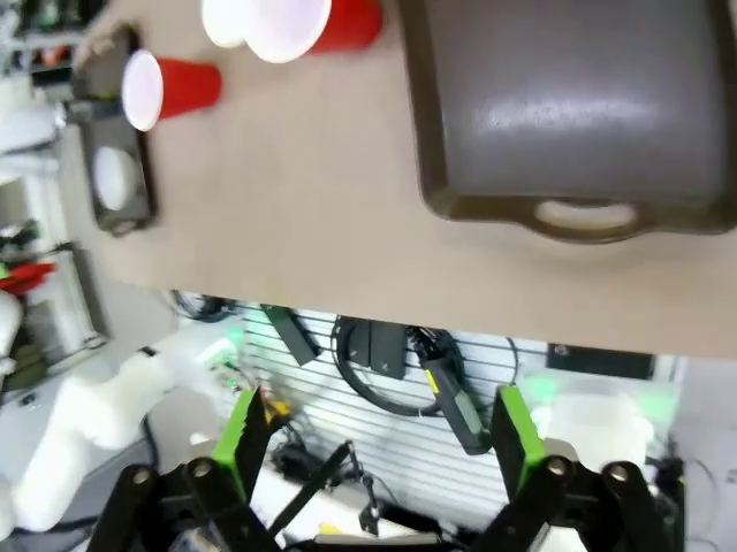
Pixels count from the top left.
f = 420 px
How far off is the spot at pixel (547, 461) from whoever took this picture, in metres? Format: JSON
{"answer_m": 0.100}
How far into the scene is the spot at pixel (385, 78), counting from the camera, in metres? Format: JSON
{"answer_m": 0.372}
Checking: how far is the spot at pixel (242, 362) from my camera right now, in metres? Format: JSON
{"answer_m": 0.890}
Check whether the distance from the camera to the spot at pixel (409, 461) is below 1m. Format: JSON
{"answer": true}
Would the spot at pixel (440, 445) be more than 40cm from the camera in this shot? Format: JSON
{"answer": true}
